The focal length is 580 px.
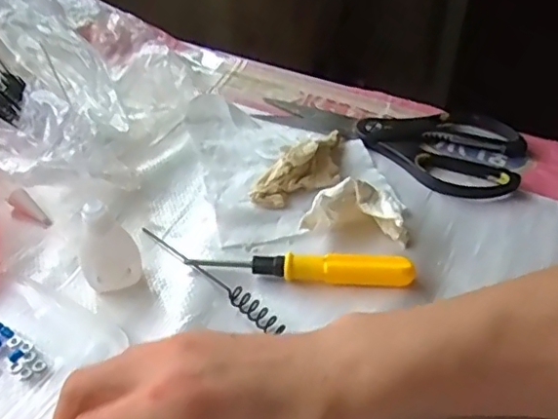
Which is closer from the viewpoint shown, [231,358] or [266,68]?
[231,358]

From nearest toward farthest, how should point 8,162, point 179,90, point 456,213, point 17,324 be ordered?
1. point 17,324
2. point 8,162
3. point 456,213
4. point 179,90

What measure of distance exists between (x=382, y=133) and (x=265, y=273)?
0.579ft

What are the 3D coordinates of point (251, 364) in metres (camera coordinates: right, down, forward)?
(-0.012, 0.066, 0.243)

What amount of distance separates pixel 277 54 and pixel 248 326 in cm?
113.4

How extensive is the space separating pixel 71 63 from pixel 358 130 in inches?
10.27

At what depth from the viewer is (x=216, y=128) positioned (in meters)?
0.49

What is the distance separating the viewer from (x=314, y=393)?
241 millimetres

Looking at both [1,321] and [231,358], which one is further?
[1,321]

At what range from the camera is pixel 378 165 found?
18.09 inches

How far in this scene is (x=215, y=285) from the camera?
0.37 metres

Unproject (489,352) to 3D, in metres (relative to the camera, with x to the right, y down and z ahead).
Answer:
(0.094, 0.064, 0.258)

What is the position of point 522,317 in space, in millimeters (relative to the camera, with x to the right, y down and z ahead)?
(114, 50, 268)

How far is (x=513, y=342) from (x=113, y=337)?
0.715ft

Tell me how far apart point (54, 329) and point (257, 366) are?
158 millimetres

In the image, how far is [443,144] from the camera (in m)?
0.48

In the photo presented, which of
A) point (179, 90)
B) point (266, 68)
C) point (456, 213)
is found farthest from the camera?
point (266, 68)

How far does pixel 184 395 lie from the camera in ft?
0.74

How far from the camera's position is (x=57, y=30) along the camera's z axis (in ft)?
1.64

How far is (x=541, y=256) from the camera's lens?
39.0 cm

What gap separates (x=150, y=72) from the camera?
508 millimetres

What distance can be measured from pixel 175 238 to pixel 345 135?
0.567ft
